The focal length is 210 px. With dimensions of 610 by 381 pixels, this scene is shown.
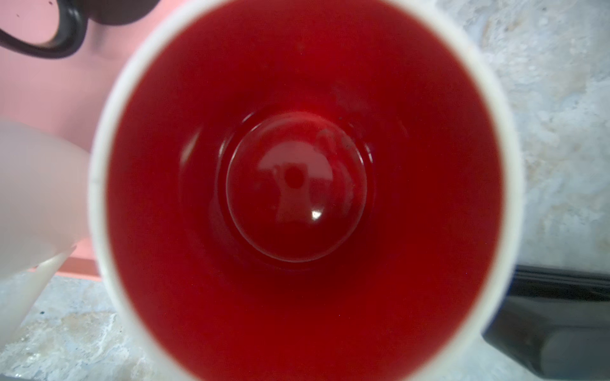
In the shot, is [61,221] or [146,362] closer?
[61,221]

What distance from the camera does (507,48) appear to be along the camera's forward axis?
153 millimetres

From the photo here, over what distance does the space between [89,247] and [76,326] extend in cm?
6.1

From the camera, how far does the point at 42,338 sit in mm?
165

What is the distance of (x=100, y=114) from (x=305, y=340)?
0.193 metres

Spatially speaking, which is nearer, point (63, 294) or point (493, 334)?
point (493, 334)

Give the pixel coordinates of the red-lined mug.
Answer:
(297,184)

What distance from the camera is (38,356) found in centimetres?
16.5

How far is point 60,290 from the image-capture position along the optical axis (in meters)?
0.163

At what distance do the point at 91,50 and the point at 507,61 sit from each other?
0.300 m

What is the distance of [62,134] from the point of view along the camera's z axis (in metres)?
0.157

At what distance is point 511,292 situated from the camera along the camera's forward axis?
0.149 metres

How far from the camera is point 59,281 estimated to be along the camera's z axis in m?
0.163

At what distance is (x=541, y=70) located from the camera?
153mm

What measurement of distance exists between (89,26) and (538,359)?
32.0 centimetres

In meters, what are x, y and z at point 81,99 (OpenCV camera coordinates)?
(-0.150, -0.062, 0.156)

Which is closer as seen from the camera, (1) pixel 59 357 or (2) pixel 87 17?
(2) pixel 87 17

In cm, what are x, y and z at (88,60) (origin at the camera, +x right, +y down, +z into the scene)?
(-14.5, -8.9, 15.5)
